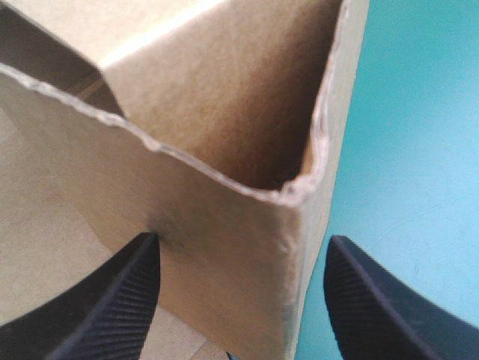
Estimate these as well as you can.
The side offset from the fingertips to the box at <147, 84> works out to 2 cm left.
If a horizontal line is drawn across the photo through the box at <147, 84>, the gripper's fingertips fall below it.
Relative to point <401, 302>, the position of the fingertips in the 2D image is higher.
